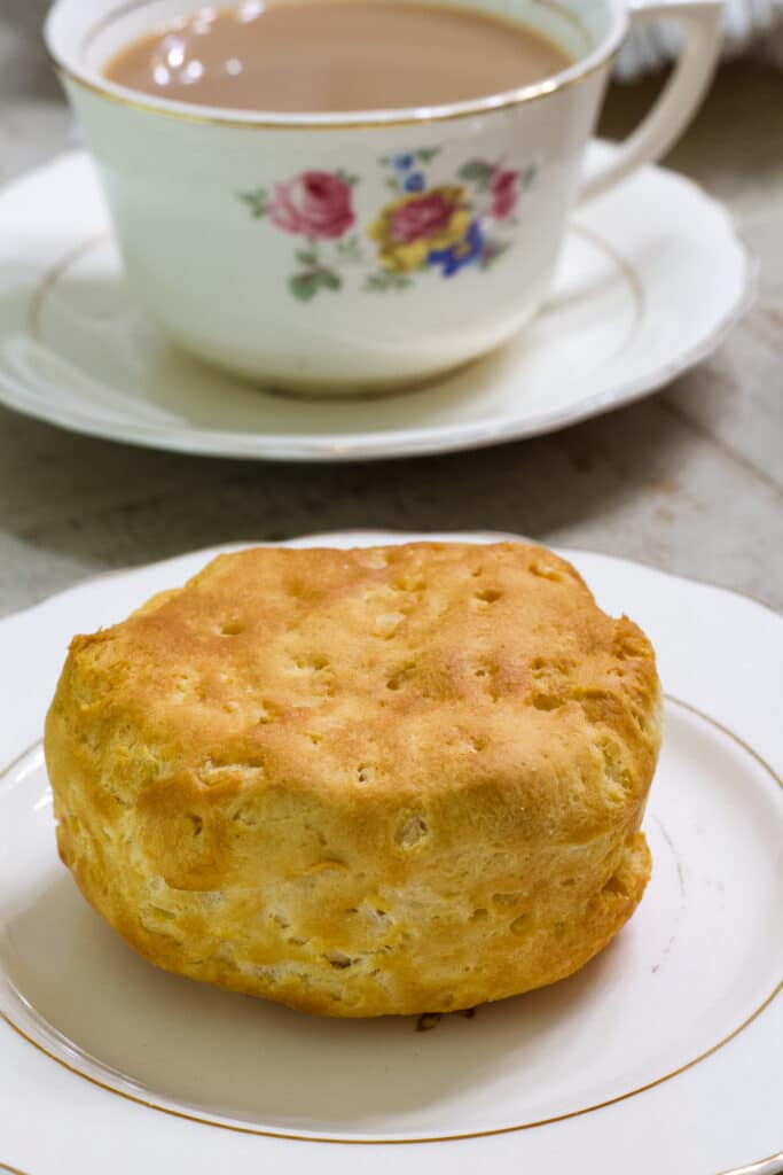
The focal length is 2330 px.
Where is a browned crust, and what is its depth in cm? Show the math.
Location: (360, 773)
Endpoints: (55, 783), (651, 769)
Size in the image = √((651 - 55)² + (783 - 769)²) = 596 px
Physical size ≈ 7.2 cm
Distance = focal length · physical size / size in the image = 2330 · 7.2 / 596 = 28.1 cm
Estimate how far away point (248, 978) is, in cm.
28.1
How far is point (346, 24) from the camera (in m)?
0.410
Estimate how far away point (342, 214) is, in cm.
37.8
